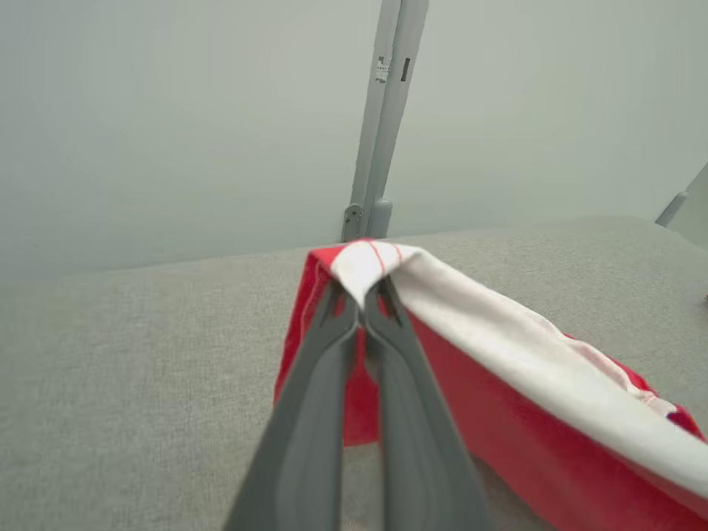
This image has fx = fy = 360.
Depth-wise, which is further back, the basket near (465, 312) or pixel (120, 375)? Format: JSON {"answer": null}
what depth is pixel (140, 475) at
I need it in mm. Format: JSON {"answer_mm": 207}
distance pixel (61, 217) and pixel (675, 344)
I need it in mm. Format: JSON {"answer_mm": 807}
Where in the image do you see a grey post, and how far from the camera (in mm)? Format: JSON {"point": [384, 110], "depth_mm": 594}
